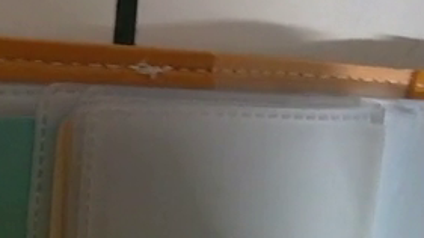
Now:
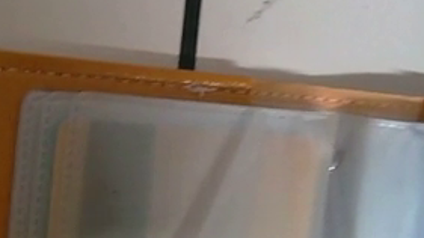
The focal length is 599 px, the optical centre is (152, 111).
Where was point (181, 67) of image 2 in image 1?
[118, 41]
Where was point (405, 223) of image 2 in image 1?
[384, 211]
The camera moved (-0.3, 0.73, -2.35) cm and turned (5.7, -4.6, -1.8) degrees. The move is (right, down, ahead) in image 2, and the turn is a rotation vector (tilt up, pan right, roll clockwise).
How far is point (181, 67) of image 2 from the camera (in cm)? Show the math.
Same point in image 1: (118, 41)
Lens distortion: small
With the camera's turn undone = (118, 41) rotated by (-5.7, 4.6, 1.8) degrees = (167, 101)
Disparity in y = 101 - 67 = 34 px
Pixels from centre = 101 - 111 = -10 px
Depth = (focal length · move down - pixels from centre · move ahead) / disparity = (599 · 0.73 - (-10) · (-2.35)) / 34 = (437.27 - 23.5) / 34 = 413.77 / 34 = 12.2 cm
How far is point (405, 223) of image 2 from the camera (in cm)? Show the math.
Same point in image 1: (384, 211)
Lens distortion: small
With the camera's turn undone = (384, 211) rotated by (-5.7, 4.6, 1.8) degrees = (443, 287)
Disparity in y = 287 - 223 = 64 px
Pixels from centre = 287 - 111 = 176 px
Depth = (focal length · move down - pixels from centre · move ahead) / disparity = (599 · 0.73 - 176 · (-2.35)) / 64 = (437.27 - (-413.6)) / 64 = 850.87 / 64 = 13.3 cm
